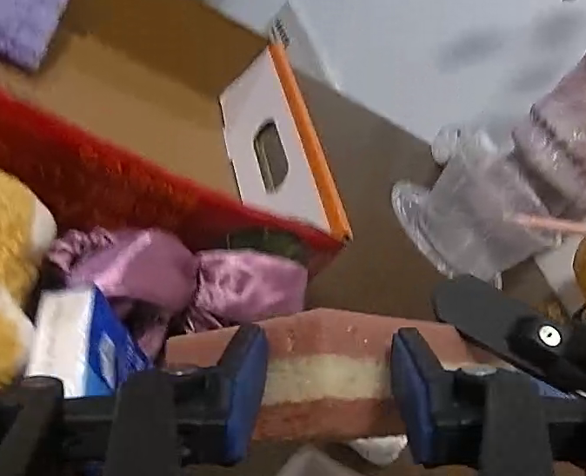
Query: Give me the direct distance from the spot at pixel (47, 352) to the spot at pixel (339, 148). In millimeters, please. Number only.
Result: 458
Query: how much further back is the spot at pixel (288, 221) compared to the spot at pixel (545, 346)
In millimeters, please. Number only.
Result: 154
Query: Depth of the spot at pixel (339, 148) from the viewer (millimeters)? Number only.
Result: 621
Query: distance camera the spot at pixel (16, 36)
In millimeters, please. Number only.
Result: 361
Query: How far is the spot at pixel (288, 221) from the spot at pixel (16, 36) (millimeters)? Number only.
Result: 208
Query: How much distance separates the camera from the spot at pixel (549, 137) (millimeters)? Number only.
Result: 684
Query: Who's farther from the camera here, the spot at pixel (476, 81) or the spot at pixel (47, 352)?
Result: spot at pixel (476, 81)
